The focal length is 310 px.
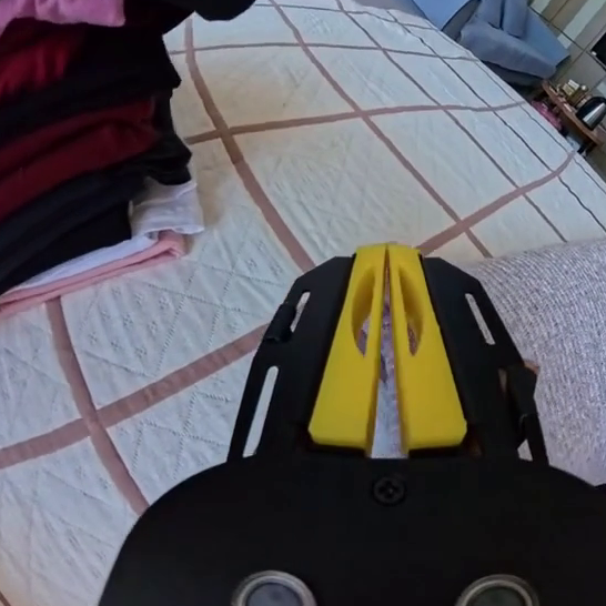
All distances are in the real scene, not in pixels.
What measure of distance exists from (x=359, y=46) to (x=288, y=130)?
0.35 m

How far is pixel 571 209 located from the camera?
416 millimetres

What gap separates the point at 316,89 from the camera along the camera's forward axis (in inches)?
14.50

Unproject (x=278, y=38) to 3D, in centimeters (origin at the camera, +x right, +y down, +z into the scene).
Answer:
(-6.8, -44.0, 41.0)

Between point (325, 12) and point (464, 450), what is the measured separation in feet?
2.69

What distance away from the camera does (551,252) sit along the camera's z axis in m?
0.26

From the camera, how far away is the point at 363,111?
0.37 m

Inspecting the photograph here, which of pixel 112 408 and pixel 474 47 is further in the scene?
pixel 474 47

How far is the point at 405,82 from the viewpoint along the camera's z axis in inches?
17.48

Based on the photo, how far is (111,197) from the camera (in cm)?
16.7

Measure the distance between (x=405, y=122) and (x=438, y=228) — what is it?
196 millimetres

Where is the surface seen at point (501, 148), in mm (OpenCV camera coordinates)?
(353, -277, 437)

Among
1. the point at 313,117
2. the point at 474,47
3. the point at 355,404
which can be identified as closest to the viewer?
the point at 355,404

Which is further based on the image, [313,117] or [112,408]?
[313,117]

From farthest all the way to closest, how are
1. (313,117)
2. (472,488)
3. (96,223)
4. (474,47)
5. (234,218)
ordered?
1. (474,47)
2. (313,117)
3. (234,218)
4. (96,223)
5. (472,488)

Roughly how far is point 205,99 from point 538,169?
596mm

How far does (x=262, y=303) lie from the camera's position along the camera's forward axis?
239 mm

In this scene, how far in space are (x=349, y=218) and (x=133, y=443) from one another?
0.26 meters

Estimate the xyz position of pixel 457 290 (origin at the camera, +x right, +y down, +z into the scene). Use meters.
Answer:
(0.049, -0.003, 0.091)

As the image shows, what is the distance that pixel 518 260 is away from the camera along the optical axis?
9.53 inches

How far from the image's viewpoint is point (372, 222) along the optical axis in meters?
0.29

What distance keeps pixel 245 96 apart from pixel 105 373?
1.086ft

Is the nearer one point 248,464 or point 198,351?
point 248,464
